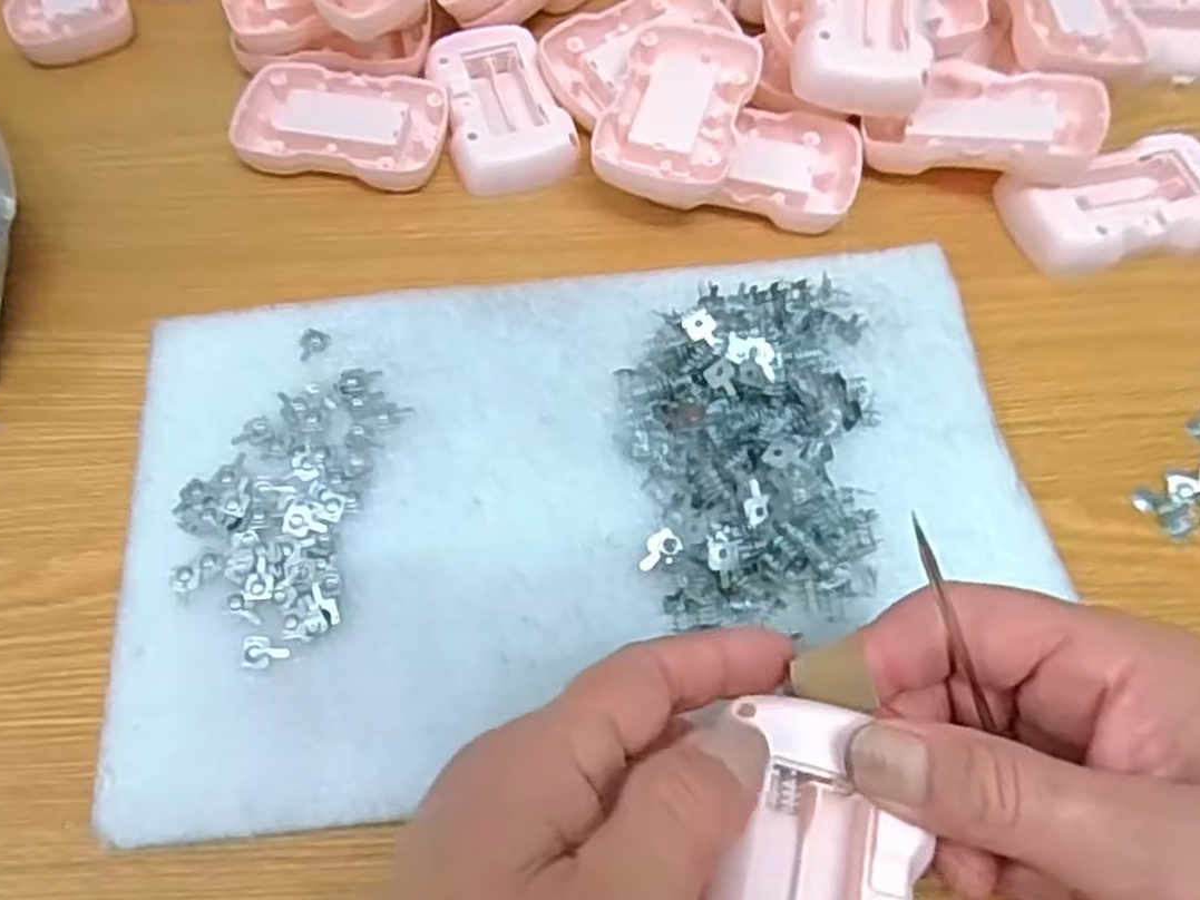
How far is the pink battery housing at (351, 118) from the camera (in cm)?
38.7
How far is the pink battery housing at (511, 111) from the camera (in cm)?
39.0
